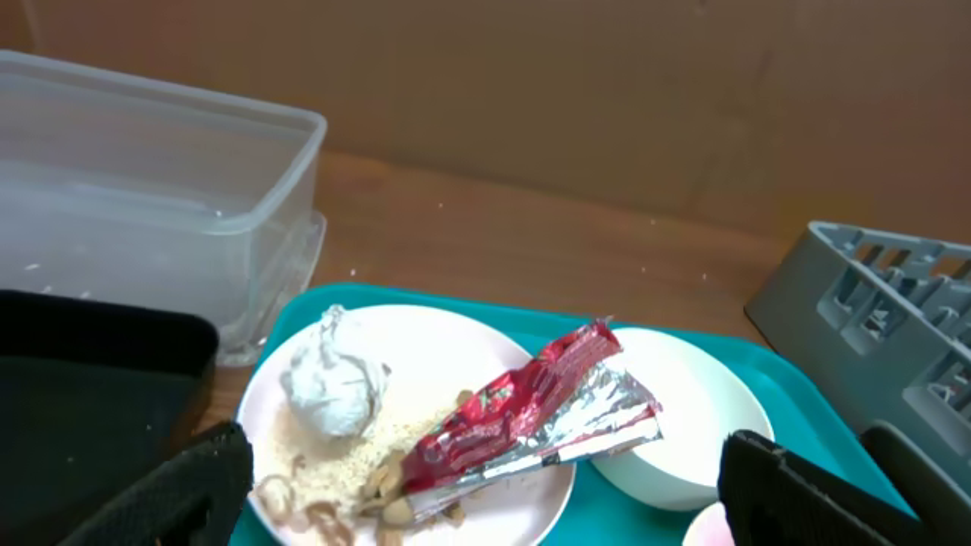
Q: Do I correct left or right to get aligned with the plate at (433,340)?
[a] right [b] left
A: b
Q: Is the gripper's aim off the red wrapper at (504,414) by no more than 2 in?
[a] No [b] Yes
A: a
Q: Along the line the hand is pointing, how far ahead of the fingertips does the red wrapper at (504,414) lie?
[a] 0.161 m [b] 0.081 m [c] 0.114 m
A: c
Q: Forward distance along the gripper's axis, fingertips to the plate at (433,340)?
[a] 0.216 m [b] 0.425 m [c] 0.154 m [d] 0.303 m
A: a
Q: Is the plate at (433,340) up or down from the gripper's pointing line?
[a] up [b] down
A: b
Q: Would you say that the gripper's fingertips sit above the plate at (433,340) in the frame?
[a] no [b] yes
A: a
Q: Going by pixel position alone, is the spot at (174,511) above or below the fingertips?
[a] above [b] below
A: b
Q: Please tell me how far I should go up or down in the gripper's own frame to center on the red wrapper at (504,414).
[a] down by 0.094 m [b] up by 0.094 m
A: a
